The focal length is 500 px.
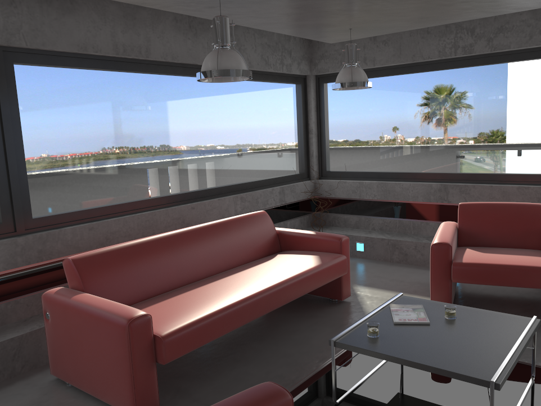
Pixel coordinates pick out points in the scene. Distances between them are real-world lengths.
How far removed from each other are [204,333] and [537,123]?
4.45 m

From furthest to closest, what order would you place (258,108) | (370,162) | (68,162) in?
(370,162) > (258,108) > (68,162)

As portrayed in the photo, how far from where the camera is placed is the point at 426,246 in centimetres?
594

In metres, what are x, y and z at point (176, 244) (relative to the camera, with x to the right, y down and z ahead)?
(-0.80, 0.35, 4.22)

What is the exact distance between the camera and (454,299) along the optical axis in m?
4.85

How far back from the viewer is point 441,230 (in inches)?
191

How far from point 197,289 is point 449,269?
2203mm

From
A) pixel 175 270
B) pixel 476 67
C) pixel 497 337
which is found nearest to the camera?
pixel 497 337

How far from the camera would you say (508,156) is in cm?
577

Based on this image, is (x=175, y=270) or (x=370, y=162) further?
(x=370, y=162)

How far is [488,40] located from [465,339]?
3.90 meters

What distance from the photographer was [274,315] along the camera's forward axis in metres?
4.66

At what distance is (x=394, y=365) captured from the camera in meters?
3.58

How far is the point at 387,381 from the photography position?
11.0ft

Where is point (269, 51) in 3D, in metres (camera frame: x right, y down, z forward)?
(-0.02, -1.91, 6.31)

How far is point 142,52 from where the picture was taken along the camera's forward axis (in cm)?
482

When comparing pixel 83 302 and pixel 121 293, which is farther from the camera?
pixel 121 293

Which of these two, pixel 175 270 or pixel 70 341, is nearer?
pixel 70 341

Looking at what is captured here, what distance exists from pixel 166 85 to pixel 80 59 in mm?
1008

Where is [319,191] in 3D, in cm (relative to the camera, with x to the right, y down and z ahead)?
(71, -17, 725)

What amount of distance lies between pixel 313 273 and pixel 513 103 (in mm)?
3262

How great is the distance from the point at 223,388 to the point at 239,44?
157 inches

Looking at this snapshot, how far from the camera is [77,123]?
14.7 feet
